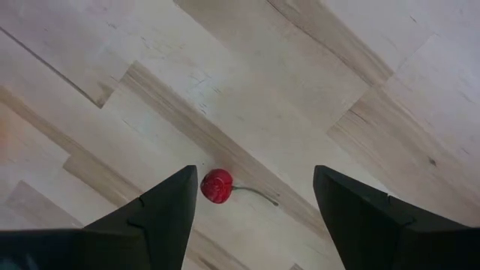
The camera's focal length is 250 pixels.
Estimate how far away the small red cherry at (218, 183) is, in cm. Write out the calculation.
Actual span: about 2.2 cm
Opposite edges: (208, 199), (226, 172)
Span in the image = sqrt((226 - 208)^2 + (199 - 172)^2) = 32 px
Distance from the camera = focal length * actual span / span in the image = 250 * 2.2 / 32 = 17.2 cm
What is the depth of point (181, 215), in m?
0.082
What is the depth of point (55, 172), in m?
0.183
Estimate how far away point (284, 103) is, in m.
0.162
